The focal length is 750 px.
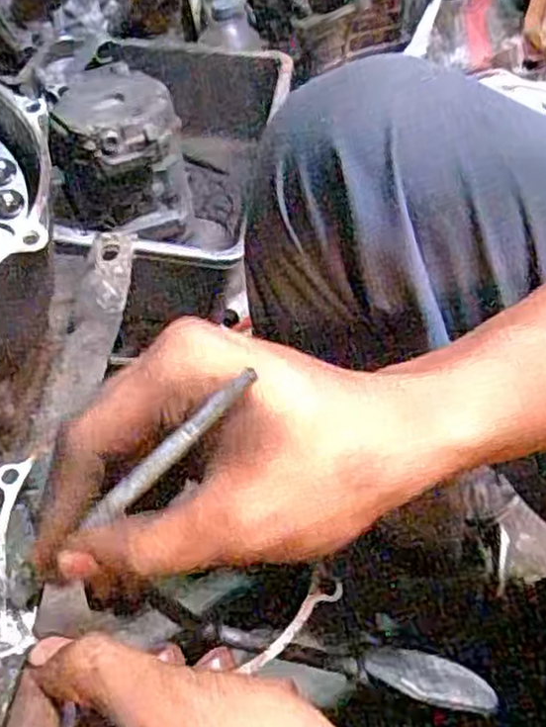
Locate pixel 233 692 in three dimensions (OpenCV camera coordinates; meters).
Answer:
(-0.012, 0.091, 0.216)

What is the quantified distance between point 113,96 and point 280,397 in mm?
474

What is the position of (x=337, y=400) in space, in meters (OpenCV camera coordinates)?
(0.020, 0.011, 0.252)

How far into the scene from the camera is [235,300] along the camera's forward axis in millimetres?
787

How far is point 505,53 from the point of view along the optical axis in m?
1.289

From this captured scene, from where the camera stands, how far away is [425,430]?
0.260m

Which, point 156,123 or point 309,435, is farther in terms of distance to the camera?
point 156,123

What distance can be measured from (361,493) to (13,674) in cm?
12.9

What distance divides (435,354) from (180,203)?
0.404 m

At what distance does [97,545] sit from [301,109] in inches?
9.56

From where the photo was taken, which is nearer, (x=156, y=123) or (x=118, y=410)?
(x=118, y=410)

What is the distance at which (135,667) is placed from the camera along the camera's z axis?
226 mm

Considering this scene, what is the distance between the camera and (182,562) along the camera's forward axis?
237mm

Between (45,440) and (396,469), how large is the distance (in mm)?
137

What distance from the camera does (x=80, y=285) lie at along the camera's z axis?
1.155ft

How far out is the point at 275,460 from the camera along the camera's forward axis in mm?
240

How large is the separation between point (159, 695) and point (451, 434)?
0.124 meters

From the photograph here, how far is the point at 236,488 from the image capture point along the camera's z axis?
238 millimetres

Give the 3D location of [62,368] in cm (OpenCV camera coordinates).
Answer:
(-9.3, 0.2, 32.1)

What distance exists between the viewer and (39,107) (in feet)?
0.906
